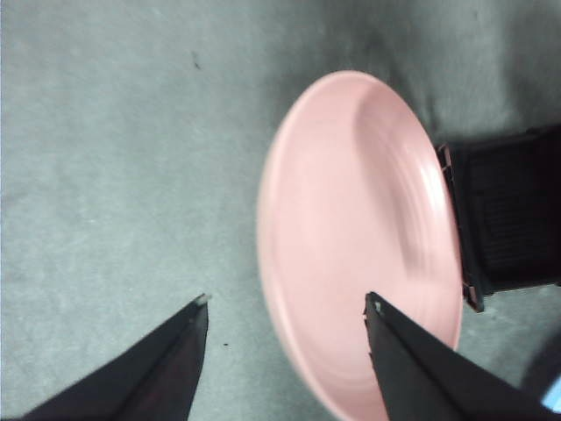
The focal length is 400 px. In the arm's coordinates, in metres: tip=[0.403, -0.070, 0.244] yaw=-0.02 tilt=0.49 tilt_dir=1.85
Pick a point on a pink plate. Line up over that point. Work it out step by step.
Pink plate: at (355, 217)
Going straight down, the gripper lands at: (319, 283)
Offset right in the image ≈ 0.022 m
Offset up in the image ≈ 0.041 m
Image right, in the arm's axes = (cos(yaw), sin(yaw)) = (cos(-0.02), sin(-0.02)) = (1.000, -0.020)
Image up, in the arm's axes = (-sin(yaw), cos(yaw)) = (0.020, 1.000)
Move = offset right × image right + offset up × image up = 0.022 × (1.000, -0.020) + 0.041 × (0.020, 1.000) = (0.023, 0.041) m
New position = tip + move = (0.403, -0.070) + (0.023, 0.041) = (0.426, -0.029) m
Length of the move = √(0.023² + 0.041²) = 0.047 m
Lined up before moving (within 0.02 m)? 0.047 ≥ 0.02, so no
